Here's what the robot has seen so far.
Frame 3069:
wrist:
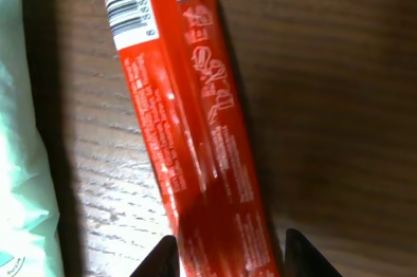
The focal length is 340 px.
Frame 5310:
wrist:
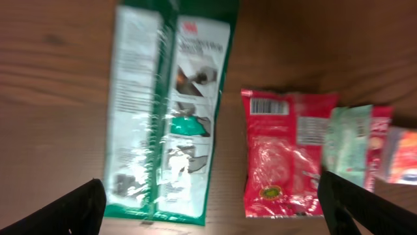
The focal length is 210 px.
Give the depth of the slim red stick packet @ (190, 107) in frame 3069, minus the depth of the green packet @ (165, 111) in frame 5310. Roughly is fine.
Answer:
-151 millimetres
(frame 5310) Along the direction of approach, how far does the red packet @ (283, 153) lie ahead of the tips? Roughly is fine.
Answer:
134 millimetres
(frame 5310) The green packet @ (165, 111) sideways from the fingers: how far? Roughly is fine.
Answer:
48 millimetres to the left
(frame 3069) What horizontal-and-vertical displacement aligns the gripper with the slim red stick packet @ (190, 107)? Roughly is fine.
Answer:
9 millimetres to the left; 39 millimetres up
